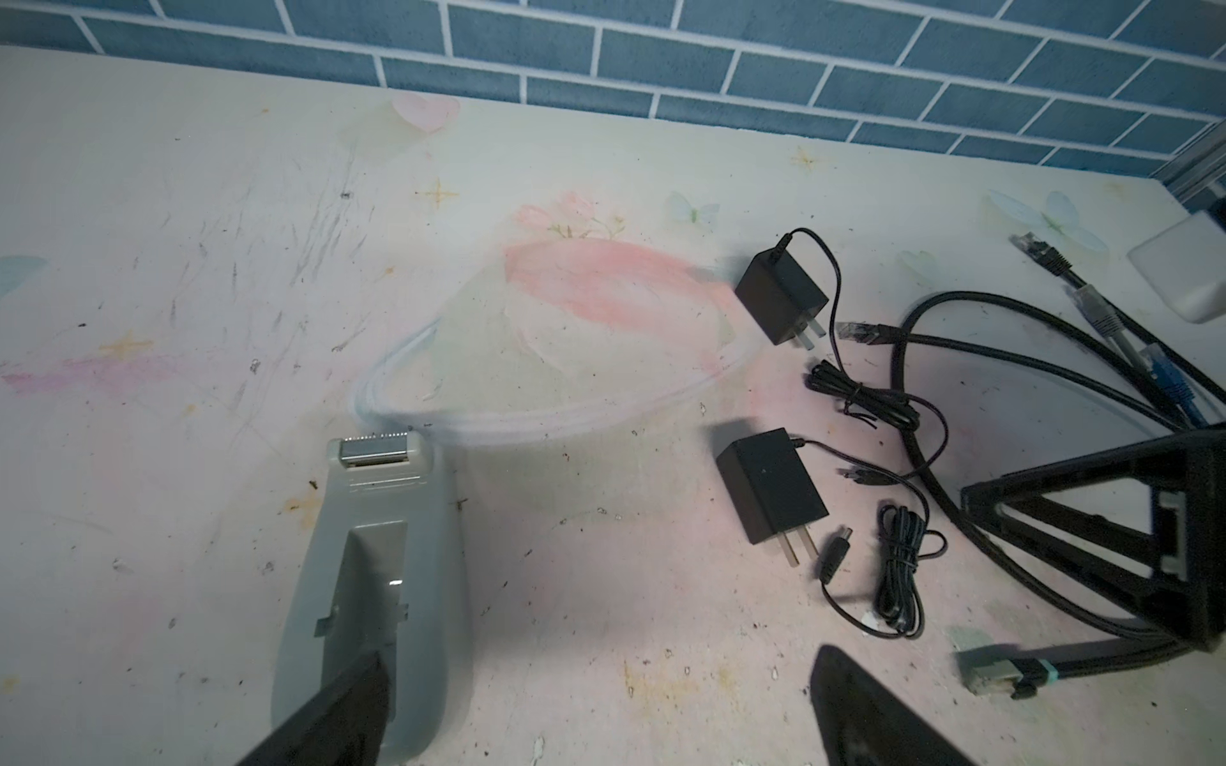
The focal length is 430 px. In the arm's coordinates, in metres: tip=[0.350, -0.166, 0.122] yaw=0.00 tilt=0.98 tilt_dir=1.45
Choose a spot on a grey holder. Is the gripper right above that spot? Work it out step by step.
Grey holder: pixel (380, 594)
Going straight down, the gripper lands at: (548, 671)
Gap right in the picture ≈ -0.070 m
Gap up in the picture ≈ 0.026 m
Picture right, in the arm's axes = (cos(yaw), sin(yaw)) = (cos(0.00), sin(0.00)) = (1.000, 0.000)
Picture up, in the arm's axes = (-sin(yaw), cos(yaw)) = (0.000, 1.000)
Move = gap right × picture right + gap up × picture up = -0.070 × (1.000, 0.000) + 0.026 × (0.000, 1.000) = (-0.070, 0.026) m
Goal = tip + move = (0.350, -0.166) + (-0.070, 0.026) = (0.280, -0.140) m
Length of the move = √((-0.070)² + 0.026²) = 0.075 m
Lined up (within 0.02 m)? 0.075 ≥ 0.02, so no
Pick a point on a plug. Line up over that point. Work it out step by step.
Plug: pixel (776, 501)
Going straight down, the gripper lands at: (548, 671)
Gap right in the picture ≈ 0.110 m
Gap up in the picture ≈ 0.069 m
Picture right, in the arm's axes = (cos(yaw), sin(yaw)) = (cos(0.00), sin(0.00)) = (1.000, 0.000)
Picture up, in the arm's axes = (-sin(yaw), cos(yaw)) = (0.000, 1.000)
Move = gap right × picture right + gap up × picture up = 0.110 × (1.000, 0.000) + 0.069 × (0.000, 1.000) = (0.110, 0.069) m
Goal = tip + move = (0.350, -0.166) + (0.110, 0.069) = (0.460, -0.097) m
Length of the move = √(0.110² + 0.069²) = 0.130 m
Lined up before the move (within 0.02 m)? 0.130 ≥ 0.02, so no
